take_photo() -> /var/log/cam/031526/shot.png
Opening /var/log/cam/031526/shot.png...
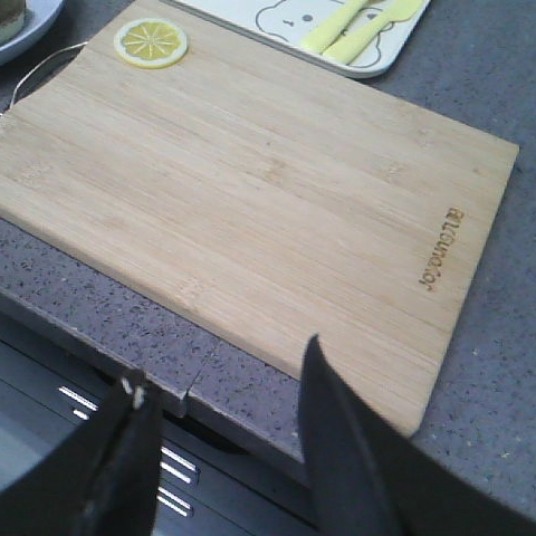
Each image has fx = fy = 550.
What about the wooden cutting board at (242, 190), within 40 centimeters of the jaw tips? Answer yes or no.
Yes.

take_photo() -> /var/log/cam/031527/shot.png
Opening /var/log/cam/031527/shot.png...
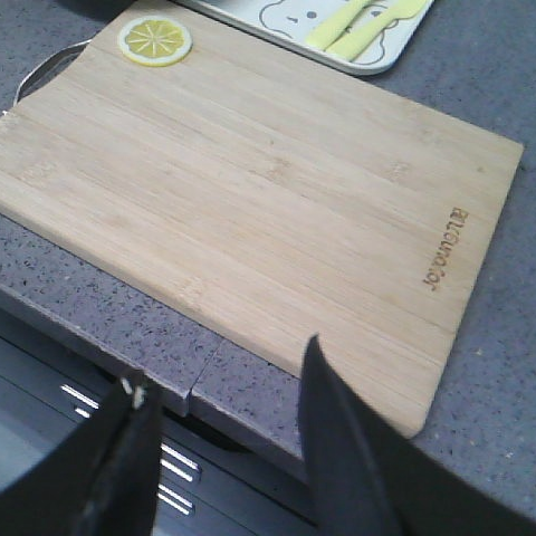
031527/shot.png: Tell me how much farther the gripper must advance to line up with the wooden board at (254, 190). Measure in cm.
26.0 centimeters.

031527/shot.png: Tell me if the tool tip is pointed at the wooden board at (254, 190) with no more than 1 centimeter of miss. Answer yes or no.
No.

